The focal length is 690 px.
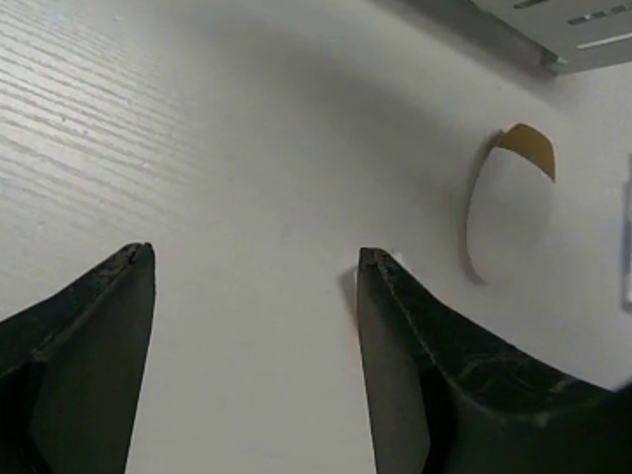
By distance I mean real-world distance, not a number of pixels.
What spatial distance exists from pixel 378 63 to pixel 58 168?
0.622 ft

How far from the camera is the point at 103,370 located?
0.360 feet

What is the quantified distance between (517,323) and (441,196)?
0.11 metres

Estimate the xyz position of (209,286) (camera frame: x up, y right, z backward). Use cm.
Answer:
(-2.3, -5.1, -32.5)

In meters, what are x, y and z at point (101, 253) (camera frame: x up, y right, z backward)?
(-0.007, -0.093, -0.294)

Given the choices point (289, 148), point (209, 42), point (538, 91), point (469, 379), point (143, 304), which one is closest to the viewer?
point (469, 379)

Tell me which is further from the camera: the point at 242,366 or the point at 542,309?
the point at 542,309

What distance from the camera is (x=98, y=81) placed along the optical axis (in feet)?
0.95

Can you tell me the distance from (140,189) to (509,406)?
0.849ft

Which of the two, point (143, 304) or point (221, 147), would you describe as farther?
point (221, 147)

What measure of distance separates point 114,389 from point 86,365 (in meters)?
0.02

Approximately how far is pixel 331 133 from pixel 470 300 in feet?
0.47

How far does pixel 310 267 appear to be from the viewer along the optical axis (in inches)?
14.13

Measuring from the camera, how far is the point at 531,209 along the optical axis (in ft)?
1.40

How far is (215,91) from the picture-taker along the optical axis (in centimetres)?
32.3

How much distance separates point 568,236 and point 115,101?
33.2 centimetres

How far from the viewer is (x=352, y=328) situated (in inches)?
14.80

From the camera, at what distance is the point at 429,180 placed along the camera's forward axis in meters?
0.41

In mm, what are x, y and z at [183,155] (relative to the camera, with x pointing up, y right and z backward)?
(38, -62, -315)

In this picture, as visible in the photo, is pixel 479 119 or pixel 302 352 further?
pixel 479 119

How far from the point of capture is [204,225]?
322mm

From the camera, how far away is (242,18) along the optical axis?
1.086 feet

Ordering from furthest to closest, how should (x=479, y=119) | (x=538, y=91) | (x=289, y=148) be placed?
(x=538, y=91) > (x=479, y=119) > (x=289, y=148)
